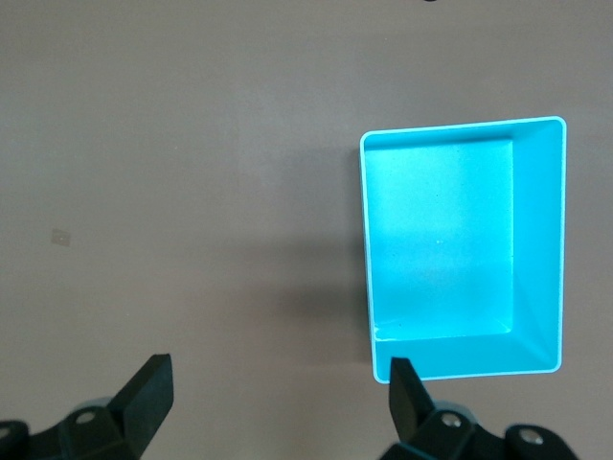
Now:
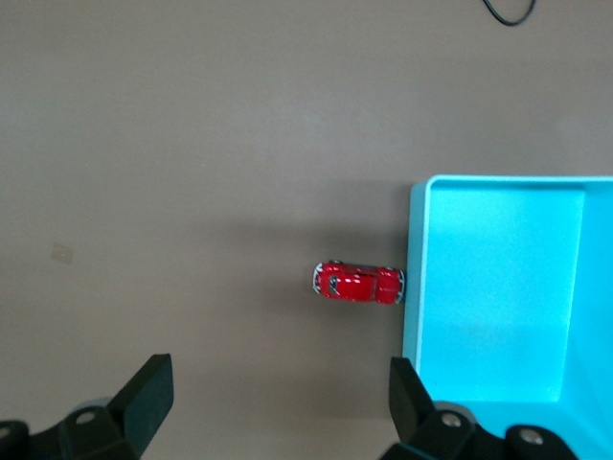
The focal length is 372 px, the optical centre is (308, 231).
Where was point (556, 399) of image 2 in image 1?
[508, 329]
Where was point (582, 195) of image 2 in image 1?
[511, 143]
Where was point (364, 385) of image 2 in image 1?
[336, 332]
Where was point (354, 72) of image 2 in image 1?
[299, 54]
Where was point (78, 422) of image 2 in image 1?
on the gripper
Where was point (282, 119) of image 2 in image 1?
[240, 101]
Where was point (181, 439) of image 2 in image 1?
[179, 395]
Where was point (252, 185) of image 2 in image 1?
[220, 161]
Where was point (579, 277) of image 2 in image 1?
[516, 217]
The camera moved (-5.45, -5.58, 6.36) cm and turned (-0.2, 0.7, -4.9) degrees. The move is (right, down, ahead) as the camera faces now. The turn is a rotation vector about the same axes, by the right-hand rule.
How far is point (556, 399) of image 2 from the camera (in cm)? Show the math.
Same point in image 1: (508, 329)
Lens distortion: small
With the camera's turn undone = (508, 329) rotated by (0.2, -0.7, 4.9) degrees = (493, 343)
Shift in x = 493 - 556 = -63 px
Pixels from centre = 493 - 308 = 185 px
Depth = (focal length × move right - pixels from centre × move ahead) / shift = (372 × (-5.45) - 185 × 6.36) / (-63) = (-2027.4 - 1176.6) / (-63) = -3204 / (-63) = 50.9 cm
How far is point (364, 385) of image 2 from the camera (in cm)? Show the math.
Same point in image 1: (336, 332)
Lens distortion: small
With the camera's turn undone = (336, 332) rotated by (0.2, -0.7, 4.9) degrees = (323, 332)
Shift in y = 332 - 385 = -53 px
Pixels from centre = 332 - 231 = 101 px
Depth = (focal length × move down - pixels from centre × move ahead) / shift = (372 × (-5.58) - 101 × 6.36) / (-53) = (-2075.76 - 642.36) / (-53) = -2718.12 / (-53) = 51.3 cm
